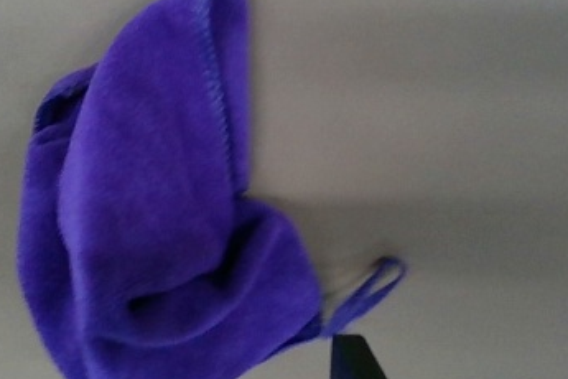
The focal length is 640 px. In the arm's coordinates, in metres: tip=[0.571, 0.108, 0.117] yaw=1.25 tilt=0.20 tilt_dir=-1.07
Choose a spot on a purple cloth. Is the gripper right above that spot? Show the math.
Purple cloth: at (167, 280)
Where the gripper would land: (184, 235)
Gap right in the image ≈ -0.004 m
Gap up in the image ≈ -0.010 m
Image right, in the arm's axes = (cos(yaw), sin(yaw)) = (cos(1.25), sin(1.25)) = (0.315, 0.949)
Image up, in the arm's axes = (-sin(yaw), cos(yaw)) = (-0.949, 0.315)
Move = gap right × image right + gap up × image up = -0.004 × (0.315, 0.949) + (-0.010) × (-0.949, 0.315) = (0.008, -0.007) m
New position = tip + move = (0.571, 0.108) + (0.008, -0.007) = (0.579, 0.101) m
Distance to move = √(0.008² + (-0.007)²) = 0.011 m
Lined up (within 0.02 m)? 0.011 < 0.02, so yes
